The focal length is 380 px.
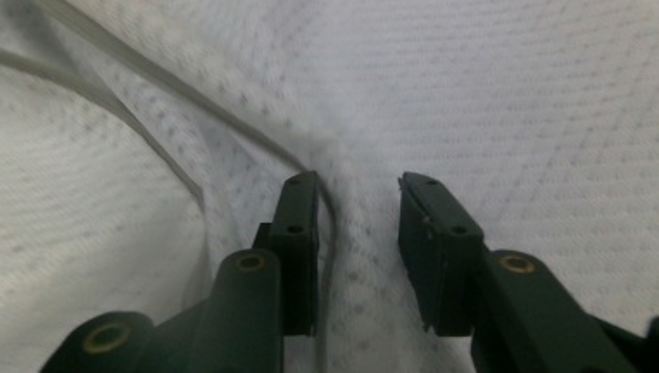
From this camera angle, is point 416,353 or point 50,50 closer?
point 416,353

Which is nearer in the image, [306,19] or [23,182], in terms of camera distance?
[23,182]

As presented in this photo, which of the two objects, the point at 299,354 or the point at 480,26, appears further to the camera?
the point at 480,26

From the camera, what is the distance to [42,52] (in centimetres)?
12.0

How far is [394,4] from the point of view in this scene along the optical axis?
0.14 m

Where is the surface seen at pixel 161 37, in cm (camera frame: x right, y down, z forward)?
(-4.7, -4.2, 10.4)

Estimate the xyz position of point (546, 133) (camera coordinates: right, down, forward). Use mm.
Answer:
(70, -17, 121)

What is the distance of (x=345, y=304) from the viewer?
0.08 m

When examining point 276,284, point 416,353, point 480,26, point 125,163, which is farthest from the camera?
point 480,26

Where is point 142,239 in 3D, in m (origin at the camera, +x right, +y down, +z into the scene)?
(-0.049, 0.014, 0.098)

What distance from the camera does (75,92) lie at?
115 millimetres

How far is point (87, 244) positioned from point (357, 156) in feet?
0.25

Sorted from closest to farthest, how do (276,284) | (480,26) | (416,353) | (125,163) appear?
1. (276,284)
2. (416,353)
3. (125,163)
4. (480,26)

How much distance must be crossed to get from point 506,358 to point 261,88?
8.5 centimetres

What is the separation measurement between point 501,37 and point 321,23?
67 mm

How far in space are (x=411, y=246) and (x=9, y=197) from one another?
11.0 centimetres

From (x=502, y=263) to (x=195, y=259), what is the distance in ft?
0.23

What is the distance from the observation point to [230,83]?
0.10 meters

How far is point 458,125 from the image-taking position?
124mm

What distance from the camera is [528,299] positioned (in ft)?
0.19

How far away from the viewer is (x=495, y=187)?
0.12 m

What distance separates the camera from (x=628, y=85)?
12.7 cm

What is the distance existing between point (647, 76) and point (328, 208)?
0.400 ft
